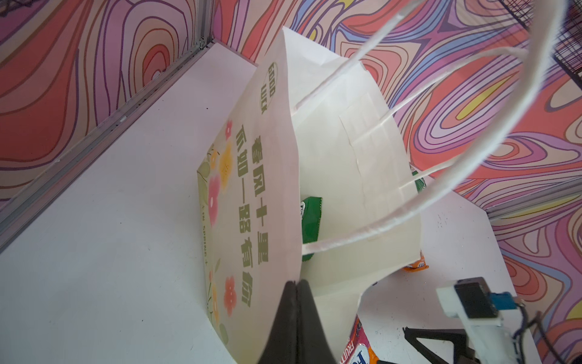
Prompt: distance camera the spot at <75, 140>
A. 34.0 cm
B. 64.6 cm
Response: A.

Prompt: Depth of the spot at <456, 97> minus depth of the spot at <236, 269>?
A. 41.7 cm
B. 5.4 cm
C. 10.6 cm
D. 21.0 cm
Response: A.

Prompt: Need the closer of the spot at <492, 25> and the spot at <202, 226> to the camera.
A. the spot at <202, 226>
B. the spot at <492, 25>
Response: A.

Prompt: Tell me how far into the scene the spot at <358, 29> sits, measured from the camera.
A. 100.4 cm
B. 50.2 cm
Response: B.

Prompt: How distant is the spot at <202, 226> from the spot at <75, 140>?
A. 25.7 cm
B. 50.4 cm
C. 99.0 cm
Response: A.

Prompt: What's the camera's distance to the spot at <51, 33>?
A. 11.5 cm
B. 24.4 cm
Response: B.

